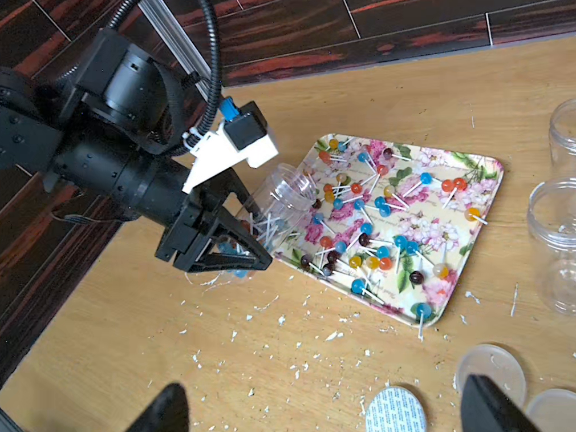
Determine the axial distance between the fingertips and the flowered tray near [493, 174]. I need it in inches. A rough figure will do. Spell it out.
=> fourteen inches
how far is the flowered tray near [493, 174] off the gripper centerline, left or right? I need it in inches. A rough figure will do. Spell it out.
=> right by eight inches
